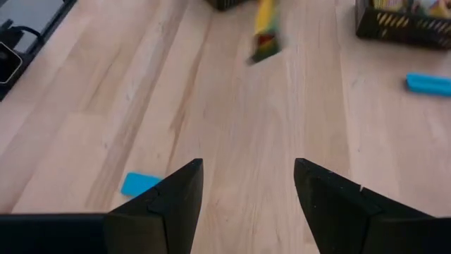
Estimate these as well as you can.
Q1. Do you need to move left to be aligned with the blue eraser at (425, 84)?
1. No 2. Yes
A1. 1.

Q2. As viewed from the wrist camera, by how much is the blue eraser at (425, 84) above or below the gripper's line, in cm?
A2. 0.9 cm up.

Q3. how far is the blue eraser at (425, 84) in front of gripper along the direction its pointing
1. 30.1 cm 2. 18.2 cm 3. 6.6 cm 4. 11.0 cm
A3. 2.

